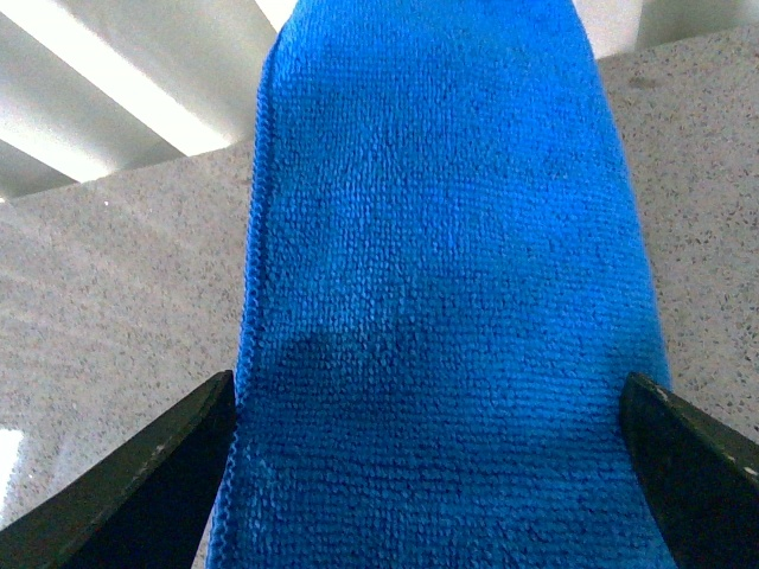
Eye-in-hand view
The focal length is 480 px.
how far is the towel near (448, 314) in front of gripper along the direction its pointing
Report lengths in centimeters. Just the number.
1.0

